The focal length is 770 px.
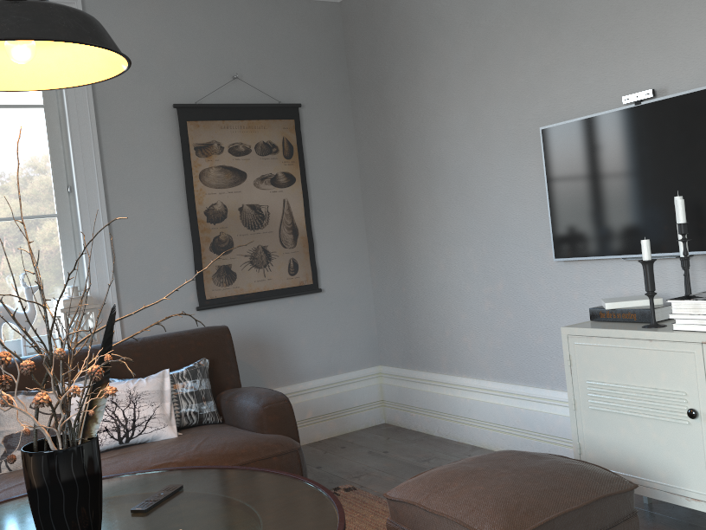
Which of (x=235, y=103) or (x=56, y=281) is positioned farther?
(x=235, y=103)

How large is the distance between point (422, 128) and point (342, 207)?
0.79 metres

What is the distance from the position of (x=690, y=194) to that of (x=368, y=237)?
2.28 metres

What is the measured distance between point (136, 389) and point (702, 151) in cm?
239

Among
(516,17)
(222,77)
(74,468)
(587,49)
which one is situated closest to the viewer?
(74,468)

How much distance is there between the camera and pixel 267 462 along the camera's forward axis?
2.99 meters

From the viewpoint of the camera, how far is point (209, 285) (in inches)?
168

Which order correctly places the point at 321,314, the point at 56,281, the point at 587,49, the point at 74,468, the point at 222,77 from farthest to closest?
the point at 321,314 > the point at 222,77 > the point at 56,281 > the point at 587,49 > the point at 74,468

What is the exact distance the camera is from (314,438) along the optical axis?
15.0 ft

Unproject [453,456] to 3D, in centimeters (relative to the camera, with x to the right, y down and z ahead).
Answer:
(52, 98, 395)

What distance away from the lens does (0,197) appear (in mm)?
3773

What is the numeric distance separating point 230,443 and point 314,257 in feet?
5.84

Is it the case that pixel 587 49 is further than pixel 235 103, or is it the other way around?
pixel 235 103

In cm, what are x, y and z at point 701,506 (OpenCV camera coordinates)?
(110, 76, 244)

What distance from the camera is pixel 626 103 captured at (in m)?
3.08

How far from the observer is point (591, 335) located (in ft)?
8.97

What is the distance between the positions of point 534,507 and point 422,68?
2.76 m

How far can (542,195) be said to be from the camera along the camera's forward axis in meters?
3.55

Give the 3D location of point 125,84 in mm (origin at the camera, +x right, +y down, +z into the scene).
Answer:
(-1213, -960, 4068)

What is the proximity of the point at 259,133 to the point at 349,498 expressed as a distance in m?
2.11

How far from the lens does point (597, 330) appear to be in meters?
2.71

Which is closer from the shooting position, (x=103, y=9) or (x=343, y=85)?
(x=103, y=9)

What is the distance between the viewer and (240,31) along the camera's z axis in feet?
14.5
